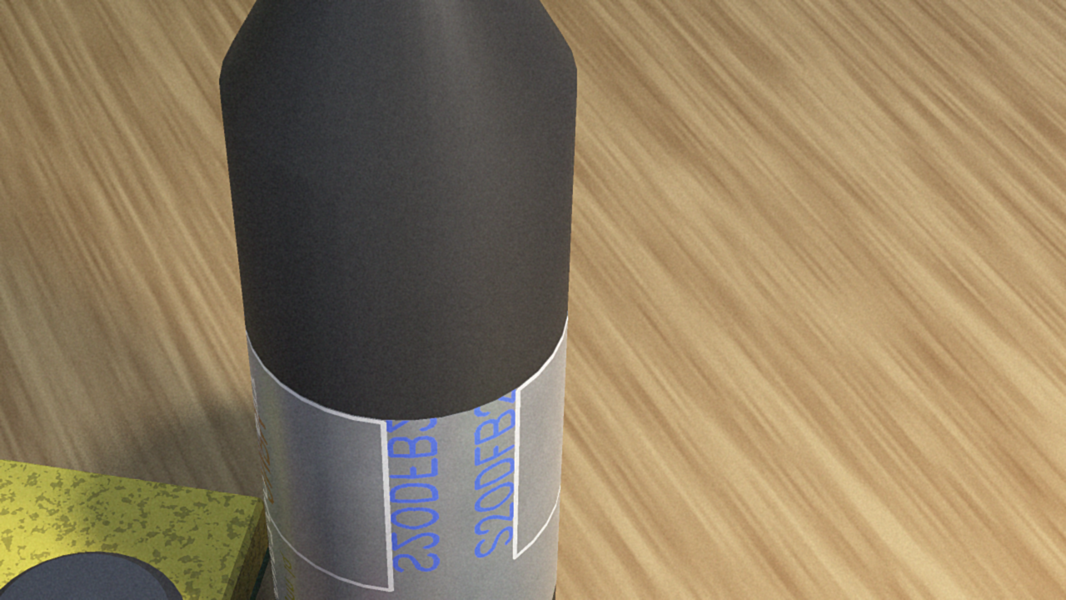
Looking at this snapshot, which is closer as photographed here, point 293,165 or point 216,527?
point 293,165

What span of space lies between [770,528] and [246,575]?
0.180 metres

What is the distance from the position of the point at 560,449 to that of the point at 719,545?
0.128 m

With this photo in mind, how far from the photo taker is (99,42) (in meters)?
0.893

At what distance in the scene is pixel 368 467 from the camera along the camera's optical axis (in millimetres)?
538

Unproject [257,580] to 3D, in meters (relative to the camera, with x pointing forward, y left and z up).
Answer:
(0.675, 0.091, -0.093)

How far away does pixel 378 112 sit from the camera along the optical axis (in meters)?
0.466

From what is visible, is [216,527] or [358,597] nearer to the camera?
[358,597]

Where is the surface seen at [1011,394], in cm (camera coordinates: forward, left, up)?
(75.0, -17.6, -3.5)

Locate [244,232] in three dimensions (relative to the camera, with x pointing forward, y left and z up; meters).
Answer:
(0.511, 0.072, 0.017)

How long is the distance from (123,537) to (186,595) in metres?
0.032

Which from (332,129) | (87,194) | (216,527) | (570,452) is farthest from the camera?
(87,194)

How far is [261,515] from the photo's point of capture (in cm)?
66.6

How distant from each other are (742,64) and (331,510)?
398mm

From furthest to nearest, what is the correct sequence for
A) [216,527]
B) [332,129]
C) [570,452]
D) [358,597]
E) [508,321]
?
[570,452] > [216,527] > [358,597] > [508,321] > [332,129]

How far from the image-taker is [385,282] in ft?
1.611

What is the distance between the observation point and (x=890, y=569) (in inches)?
27.16

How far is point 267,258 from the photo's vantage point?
504mm

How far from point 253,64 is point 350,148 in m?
0.034

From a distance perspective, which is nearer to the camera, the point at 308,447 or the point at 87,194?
the point at 308,447

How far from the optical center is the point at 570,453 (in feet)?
2.378

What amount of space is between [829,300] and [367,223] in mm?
342

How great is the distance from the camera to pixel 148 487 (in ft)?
2.198
